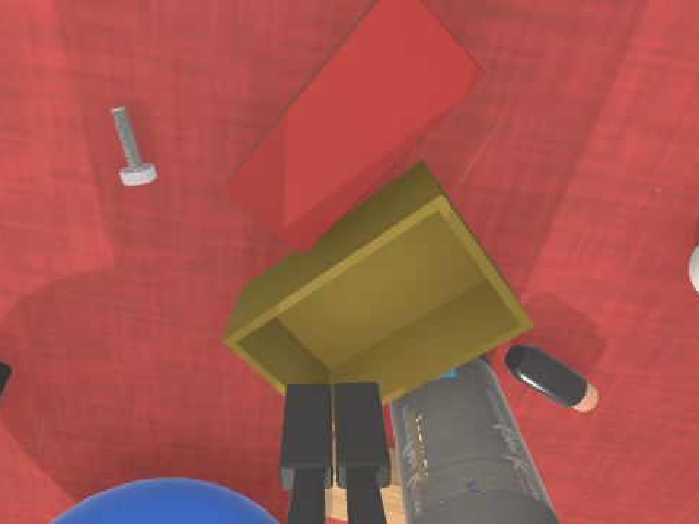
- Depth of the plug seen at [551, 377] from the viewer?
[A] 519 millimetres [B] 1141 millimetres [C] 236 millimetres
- C
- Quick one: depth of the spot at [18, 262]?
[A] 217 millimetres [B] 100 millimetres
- A
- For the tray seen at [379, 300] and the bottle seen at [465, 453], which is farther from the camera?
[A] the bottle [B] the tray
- B
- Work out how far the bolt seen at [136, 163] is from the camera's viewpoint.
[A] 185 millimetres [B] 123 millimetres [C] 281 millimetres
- A
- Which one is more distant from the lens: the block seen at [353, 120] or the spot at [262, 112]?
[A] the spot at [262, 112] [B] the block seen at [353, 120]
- A
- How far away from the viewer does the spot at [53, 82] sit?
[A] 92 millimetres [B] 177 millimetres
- B
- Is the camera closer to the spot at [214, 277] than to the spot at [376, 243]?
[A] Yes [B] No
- B
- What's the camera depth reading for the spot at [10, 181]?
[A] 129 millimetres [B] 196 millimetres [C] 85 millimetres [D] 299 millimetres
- B
